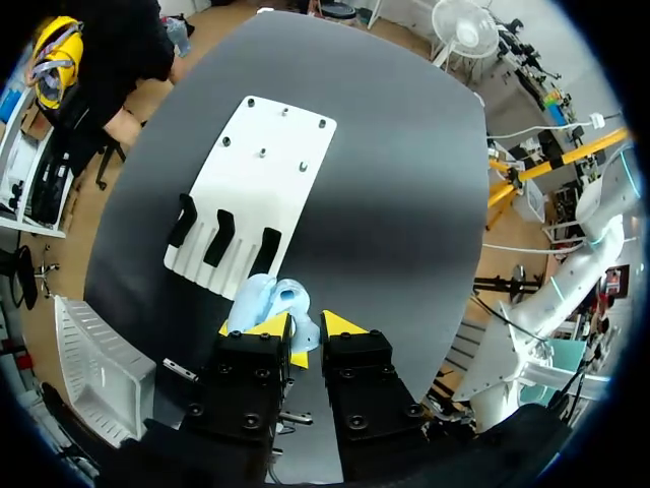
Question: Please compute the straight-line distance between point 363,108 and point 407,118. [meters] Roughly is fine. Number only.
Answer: 0.09

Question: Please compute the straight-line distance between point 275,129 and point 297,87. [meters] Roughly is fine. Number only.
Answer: 0.10

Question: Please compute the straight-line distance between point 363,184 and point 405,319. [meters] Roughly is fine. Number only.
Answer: 0.21

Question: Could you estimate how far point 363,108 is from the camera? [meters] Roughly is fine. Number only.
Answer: 0.32

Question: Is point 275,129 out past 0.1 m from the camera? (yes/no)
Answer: yes

